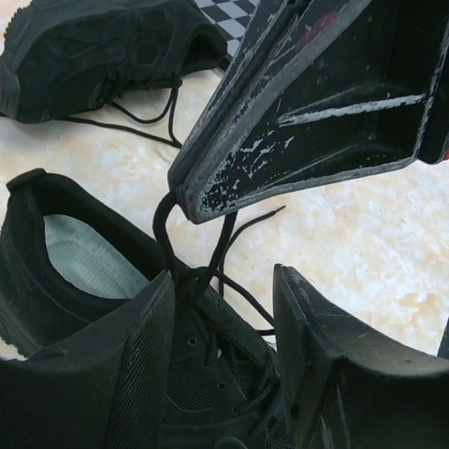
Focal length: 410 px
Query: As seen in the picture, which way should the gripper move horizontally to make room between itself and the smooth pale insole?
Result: right
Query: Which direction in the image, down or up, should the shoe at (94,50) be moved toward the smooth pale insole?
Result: down
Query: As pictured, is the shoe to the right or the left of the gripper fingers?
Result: left
